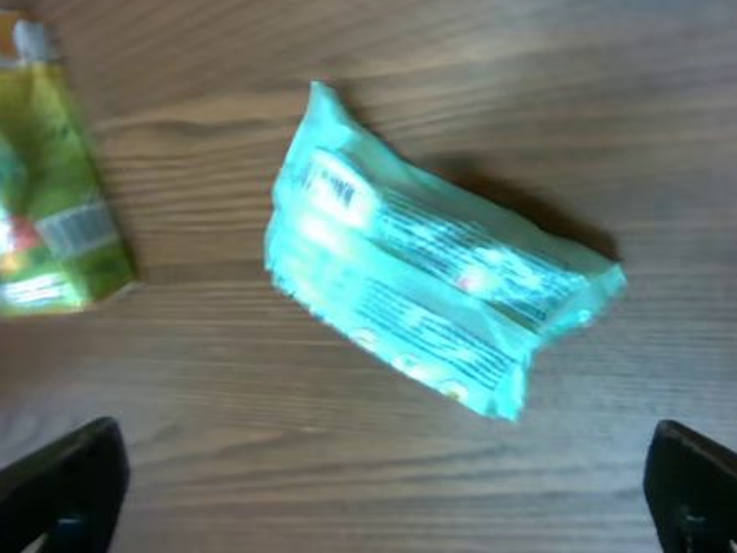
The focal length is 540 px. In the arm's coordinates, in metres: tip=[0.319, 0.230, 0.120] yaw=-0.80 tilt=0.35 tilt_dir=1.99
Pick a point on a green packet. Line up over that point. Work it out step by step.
Green packet: at (419, 268)
Spot straight below the gripper: (472, 280)
Gap right in the picture ~ -0.018 m
Gap up in the picture ~ 0.002 m
Picture right, in the arm's axes = (cos(yaw), sin(yaw)) = (cos(-0.80), sin(-0.80)) = (0.697, -0.717)
Picture up, in the arm's axes = (-sin(yaw), cos(yaw)) = (0.717, 0.697)
Move = gap right * picture right + gap up * picture up = -0.018 * (0.697, -0.717) + 0.002 * (0.717, 0.697) = (-0.011, 0.014) m
New position = tip + move = (0.319, 0.230) + (-0.011, 0.014) = (0.308, 0.244) m
Length of the move = sqrt((-0.011)**2 + 0.014**2) = 0.018 m
Already lined up (within 0.02 m)? 0.018 < 0.02, so yes
